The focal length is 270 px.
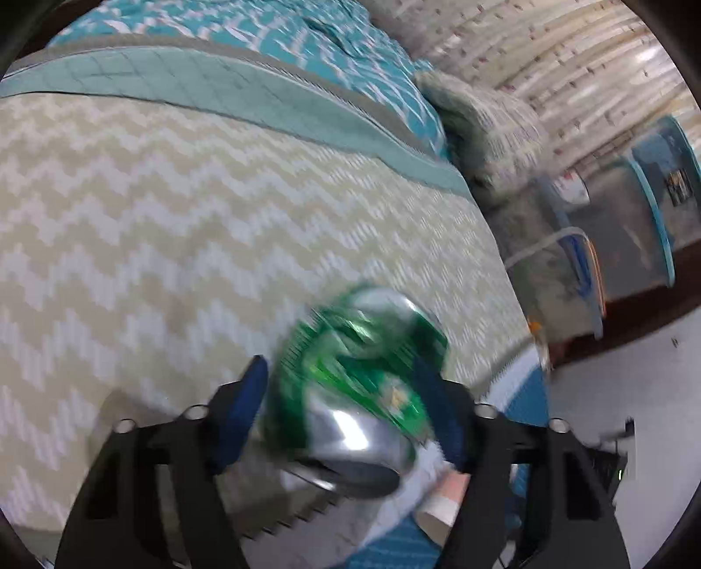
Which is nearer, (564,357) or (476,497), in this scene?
(476,497)

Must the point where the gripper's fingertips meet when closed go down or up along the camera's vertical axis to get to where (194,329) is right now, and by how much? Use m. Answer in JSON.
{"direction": "up", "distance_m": 0.019}

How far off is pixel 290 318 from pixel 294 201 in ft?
0.291

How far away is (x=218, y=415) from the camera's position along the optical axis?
2.78 inches

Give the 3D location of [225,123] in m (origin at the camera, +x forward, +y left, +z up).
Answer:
(0.173, 0.097, 0.141)

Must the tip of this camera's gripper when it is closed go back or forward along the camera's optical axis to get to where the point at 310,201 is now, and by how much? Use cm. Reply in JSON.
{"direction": "forward", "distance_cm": 6.4}

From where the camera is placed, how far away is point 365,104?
0.313 metres

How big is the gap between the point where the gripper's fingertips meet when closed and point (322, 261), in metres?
0.075

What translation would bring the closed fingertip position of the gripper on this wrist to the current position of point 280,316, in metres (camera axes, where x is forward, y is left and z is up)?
(0.012, 0.034, 0.023)

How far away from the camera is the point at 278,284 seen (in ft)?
0.492

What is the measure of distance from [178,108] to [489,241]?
1.689 ft

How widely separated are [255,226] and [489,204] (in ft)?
2.188

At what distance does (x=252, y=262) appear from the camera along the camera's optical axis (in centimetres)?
14.4

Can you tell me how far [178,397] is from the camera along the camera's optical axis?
9.4 cm

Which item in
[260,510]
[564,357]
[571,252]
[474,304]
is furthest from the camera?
[564,357]

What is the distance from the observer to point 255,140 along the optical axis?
0.185m

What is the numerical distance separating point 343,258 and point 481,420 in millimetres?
145

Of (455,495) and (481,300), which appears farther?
(481,300)

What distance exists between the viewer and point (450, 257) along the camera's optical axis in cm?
31.3

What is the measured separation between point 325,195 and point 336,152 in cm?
7.5

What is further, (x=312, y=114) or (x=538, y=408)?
(x=538, y=408)

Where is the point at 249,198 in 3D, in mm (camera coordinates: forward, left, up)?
(160, 61, 63)

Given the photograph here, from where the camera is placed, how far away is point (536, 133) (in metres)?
0.574

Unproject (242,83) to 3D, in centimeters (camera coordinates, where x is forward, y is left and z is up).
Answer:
(18.8, 9.9, 20.6)

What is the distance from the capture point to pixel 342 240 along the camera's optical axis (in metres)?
0.198

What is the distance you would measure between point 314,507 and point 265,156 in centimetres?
23.6

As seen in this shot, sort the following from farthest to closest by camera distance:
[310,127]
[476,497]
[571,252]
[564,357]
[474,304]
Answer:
[564,357] → [571,252] → [474,304] → [310,127] → [476,497]
